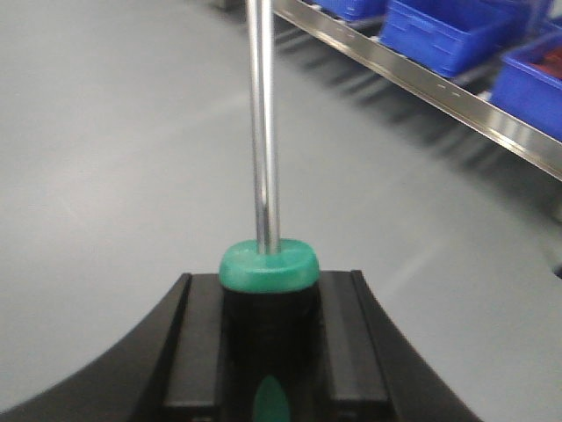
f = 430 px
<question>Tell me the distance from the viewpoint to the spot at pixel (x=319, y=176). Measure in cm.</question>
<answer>approximately 162.8 cm</answer>
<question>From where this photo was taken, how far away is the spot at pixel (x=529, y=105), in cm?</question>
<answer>approximately 135.3 cm</answer>
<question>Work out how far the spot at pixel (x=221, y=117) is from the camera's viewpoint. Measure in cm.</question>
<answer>approximately 180.1 cm</answer>
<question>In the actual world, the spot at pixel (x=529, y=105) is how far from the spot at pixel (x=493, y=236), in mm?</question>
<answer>approximately 450 mm</answer>
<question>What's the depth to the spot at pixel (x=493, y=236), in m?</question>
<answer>approximately 1.511 m</answer>
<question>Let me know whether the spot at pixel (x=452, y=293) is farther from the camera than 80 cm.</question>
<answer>yes</answer>
